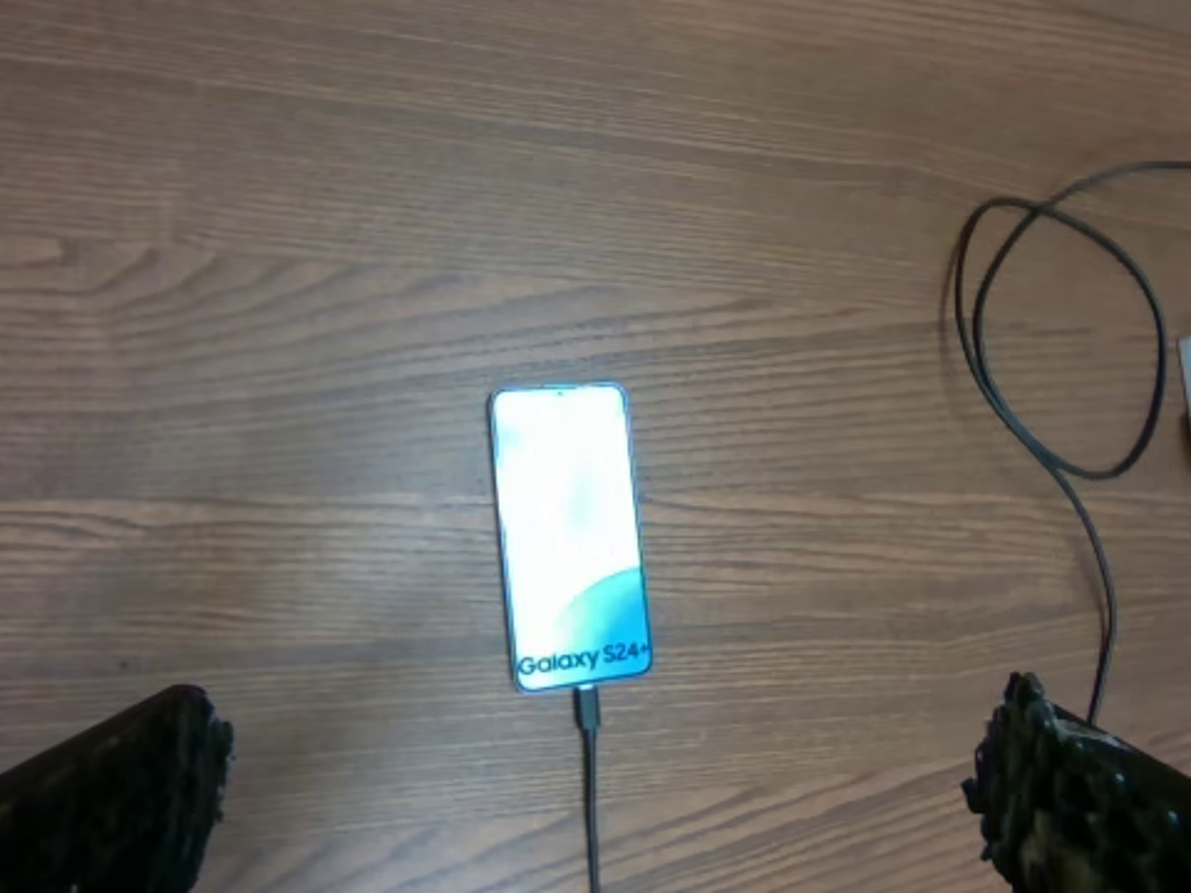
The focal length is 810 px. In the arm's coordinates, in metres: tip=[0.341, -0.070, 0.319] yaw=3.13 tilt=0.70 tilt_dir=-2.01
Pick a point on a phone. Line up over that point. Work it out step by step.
Phone: pixel (559, 422)
Spot straight below the gripper: (391, 615)
Offset right in the image ≈ 0.081 m
Offset up in the image ≈ 0.102 m
Image right, in the arm's axes = (cos(yaw), sin(yaw)) = (cos(3.13), sin(3.13)) = (-1.000, 0.012)
Image up, in the arm's axes = (-sin(yaw), cos(yaw)) = (-0.012, -1.000)
Move = offset right · image right + offset up · image up = 0.081 · (-1.000, 0.012) + 0.102 · (-0.012, -1.000) = (-0.082, -0.101) m
New position = tip + move = (0.341, -0.070) + (-0.082, -0.101) = (0.259, -0.171) m
Length of the move = √((-0.082)² + (-0.101)²) = 0.130 m
Lined up already (within 0.02 m)? 0.130 ≥ 0.02, so no
